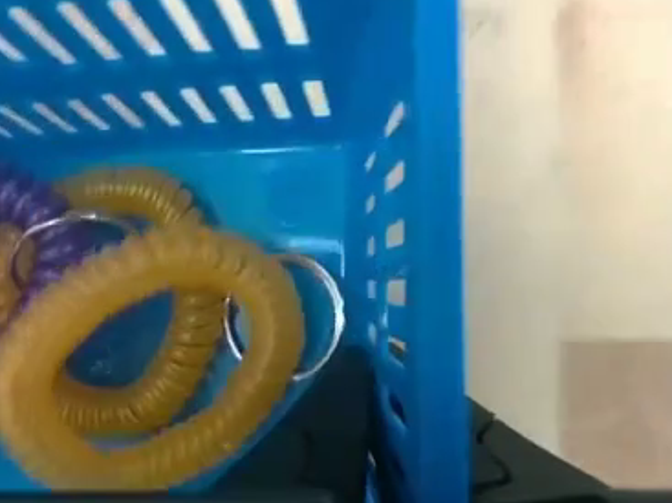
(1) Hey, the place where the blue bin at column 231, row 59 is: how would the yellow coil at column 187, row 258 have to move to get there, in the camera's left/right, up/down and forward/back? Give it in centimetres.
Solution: Right 0.9 cm, up 3.2 cm, back 1.0 cm.
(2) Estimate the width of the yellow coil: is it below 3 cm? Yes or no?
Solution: No.
